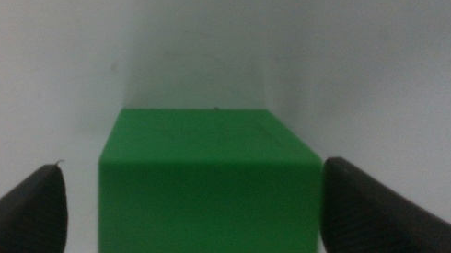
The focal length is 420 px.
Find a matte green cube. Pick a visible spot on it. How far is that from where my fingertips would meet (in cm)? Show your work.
Where the fingertips would meet: pixel (195, 189), depth ~ 11.9 cm
Matte green cube: pixel (207, 179), depth ~ 9.6 cm
Forward = object depth - fingertip depth = 9.6 - 11.9 = -2.3 cm
Right of the fingertips ~ 0.2 cm
Down from the fingertips ~ -0.8 cm
Distance = sqrt(forward**2 + right**2 + down**2) = sqrt((-2.3)**2 + 0.2**2 + (-0.8)**2) = 2.4 cm
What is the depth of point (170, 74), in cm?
14.2
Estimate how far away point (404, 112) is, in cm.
14.8
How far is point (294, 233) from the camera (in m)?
0.101
